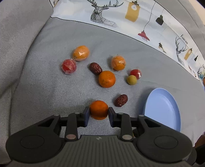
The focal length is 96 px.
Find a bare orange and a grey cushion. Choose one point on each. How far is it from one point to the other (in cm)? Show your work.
Bare orange: pixel (99, 109), depth ≈ 14.1 cm
Grey cushion: pixel (44, 83), depth ≈ 17.2 cm
Difference across the image ≈ 11.8 cm
Depth difference = 17.2 - 14.1 = 3.1 cm
Total distance = √(difference across the image² + depth difference²) = √(11.8² + 3.1²) = 12.2 cm
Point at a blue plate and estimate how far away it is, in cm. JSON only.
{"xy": [165, 110], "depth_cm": 24.9}
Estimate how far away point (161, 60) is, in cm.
37.5
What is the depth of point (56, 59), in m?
0.202
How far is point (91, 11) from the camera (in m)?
0.326
